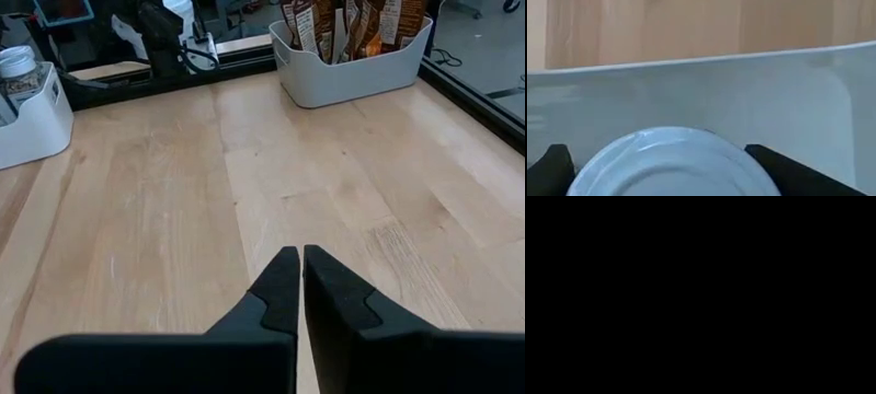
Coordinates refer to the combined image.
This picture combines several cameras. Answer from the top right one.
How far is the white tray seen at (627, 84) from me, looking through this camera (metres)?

Roughly 0.193 m.

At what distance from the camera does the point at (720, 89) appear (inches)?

Roughly 8.0 in.

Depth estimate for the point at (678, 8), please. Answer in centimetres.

Roughly 19.6 cm.

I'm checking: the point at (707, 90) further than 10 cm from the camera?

Yes.

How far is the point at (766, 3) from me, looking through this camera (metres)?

Roughly 0.207 m.

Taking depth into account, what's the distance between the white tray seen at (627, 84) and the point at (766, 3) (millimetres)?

Roughly 77 mm.

